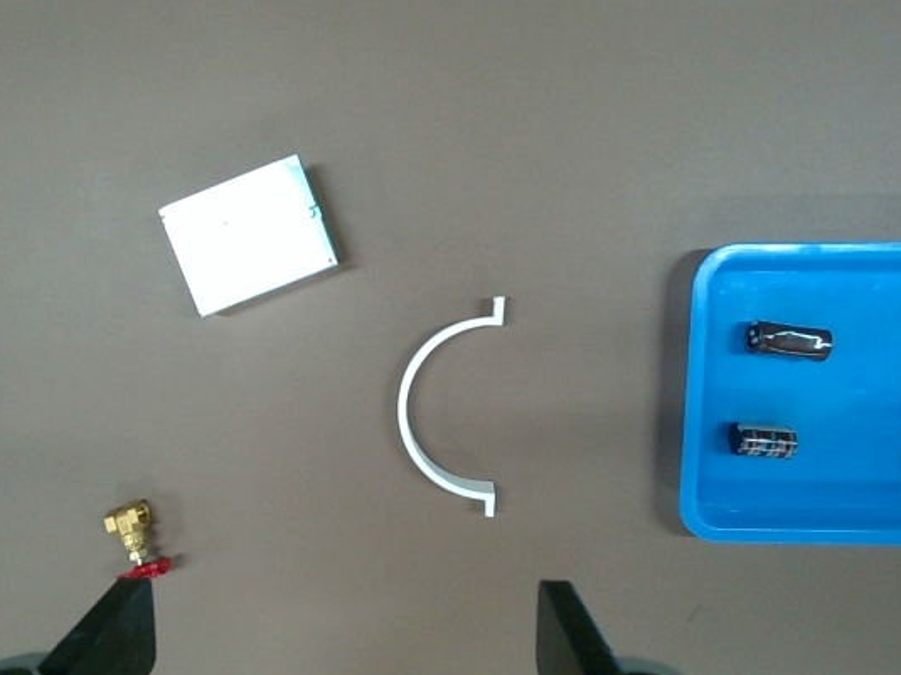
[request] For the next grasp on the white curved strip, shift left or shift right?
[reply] right
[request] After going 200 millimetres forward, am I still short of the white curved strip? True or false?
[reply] true
